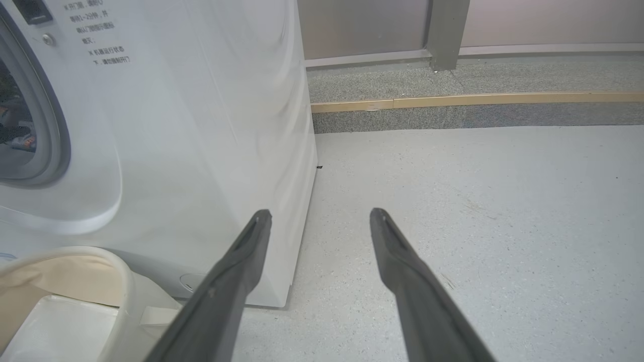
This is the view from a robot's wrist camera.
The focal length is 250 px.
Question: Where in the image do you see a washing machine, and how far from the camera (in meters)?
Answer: (166,151), 0.21 meters

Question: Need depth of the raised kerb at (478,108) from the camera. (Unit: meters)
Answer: Maybe 0.79 meters.

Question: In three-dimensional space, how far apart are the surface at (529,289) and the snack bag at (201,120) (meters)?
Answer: There isn't a snack bag in this view.

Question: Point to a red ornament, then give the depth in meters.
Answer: I can't see the red ornament here.

